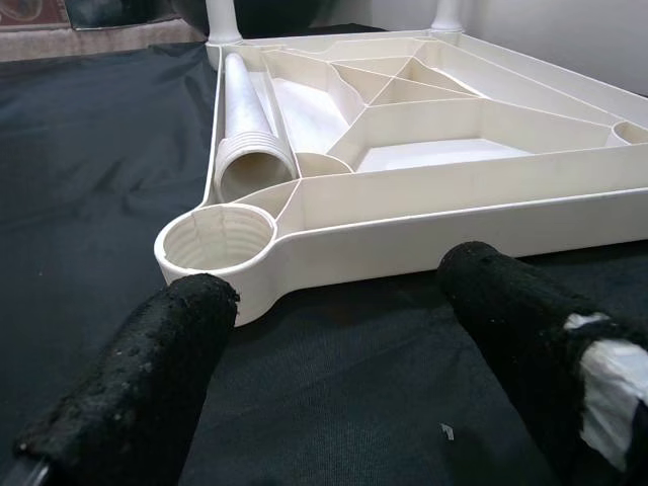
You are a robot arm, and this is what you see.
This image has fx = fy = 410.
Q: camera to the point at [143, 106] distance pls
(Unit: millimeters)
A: Roughly 451 millimeters.
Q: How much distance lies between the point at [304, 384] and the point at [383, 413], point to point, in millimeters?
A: Roughly 32 millimeters.
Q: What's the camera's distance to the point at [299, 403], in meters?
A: Roughly 0.154 meters.
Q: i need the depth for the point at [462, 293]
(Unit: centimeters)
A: Roughly 9.5 centimeters.
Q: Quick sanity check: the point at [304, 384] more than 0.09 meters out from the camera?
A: Yep.
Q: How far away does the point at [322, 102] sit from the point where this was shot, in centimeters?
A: Roughly 43.1 centimeters.
